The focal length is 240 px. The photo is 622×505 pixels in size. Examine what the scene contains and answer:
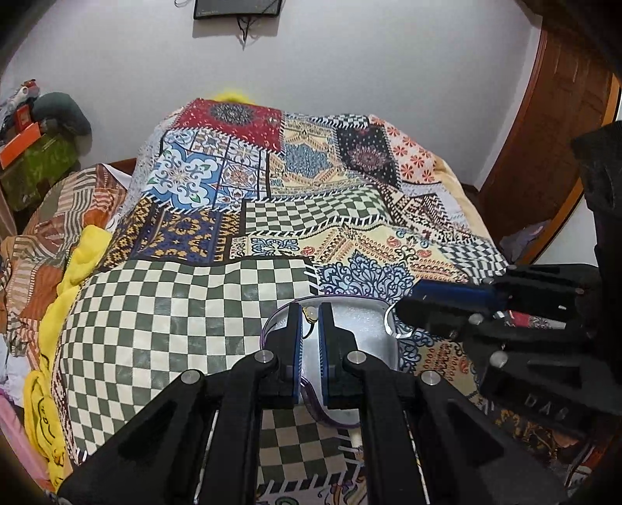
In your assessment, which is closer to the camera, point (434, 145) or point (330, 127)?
point (330, 127)

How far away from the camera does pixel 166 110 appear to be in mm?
934

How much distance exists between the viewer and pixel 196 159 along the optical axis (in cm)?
35.5

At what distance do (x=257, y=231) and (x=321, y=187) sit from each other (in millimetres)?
177

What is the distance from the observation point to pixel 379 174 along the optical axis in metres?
0.511

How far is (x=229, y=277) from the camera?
19.5 cm

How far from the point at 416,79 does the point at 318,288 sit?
150.5cm

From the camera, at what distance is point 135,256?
0.618 ft

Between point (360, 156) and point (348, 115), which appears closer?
point (360, 156)

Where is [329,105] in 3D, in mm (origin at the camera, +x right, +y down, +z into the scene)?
(101, -809, 1162)

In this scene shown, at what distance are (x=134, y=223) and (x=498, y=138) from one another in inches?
93.16

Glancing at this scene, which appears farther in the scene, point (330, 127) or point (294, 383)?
point (330, 127)

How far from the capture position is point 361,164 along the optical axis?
0.543 m

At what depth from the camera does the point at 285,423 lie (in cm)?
13.7

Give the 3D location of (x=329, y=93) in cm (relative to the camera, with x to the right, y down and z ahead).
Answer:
(9.9, -86.0, 110.0)

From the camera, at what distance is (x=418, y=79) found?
1.069 meters

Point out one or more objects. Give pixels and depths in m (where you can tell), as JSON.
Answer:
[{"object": "small pale-stone earring", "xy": [311, 313], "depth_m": 0.173}, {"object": "wooden door", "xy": [551, 128]}, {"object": "patchwork bedspread", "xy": [272, 216], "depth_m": 0.316}]

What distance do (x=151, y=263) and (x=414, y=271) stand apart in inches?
10.50
